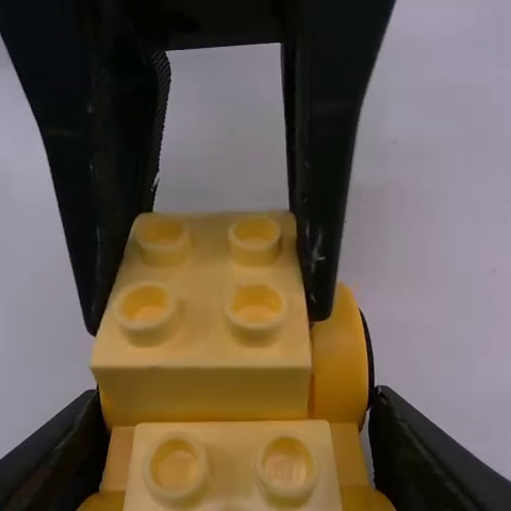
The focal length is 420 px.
Query: depth of the pale yellow block @ [272, 463]
Result: 0.06 m from the camera.
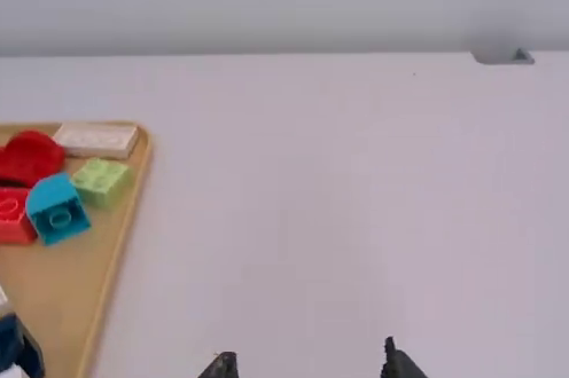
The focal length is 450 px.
Query: depth of the block @ [55, 210]
Result: 0.29 m from the camera.
